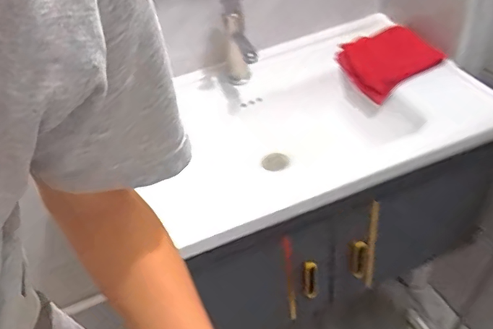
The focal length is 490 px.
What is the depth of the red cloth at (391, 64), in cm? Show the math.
Edges: (351, 82), (419, 35)
True size ~ 18.4 cm
Size in pixels = sqrt((419 - 351)**2 + (82 - 35)**2) = 83 px
Depth = focal length * true size / size in pixels = 490 * 18.4 / 83 = 108.6 cm
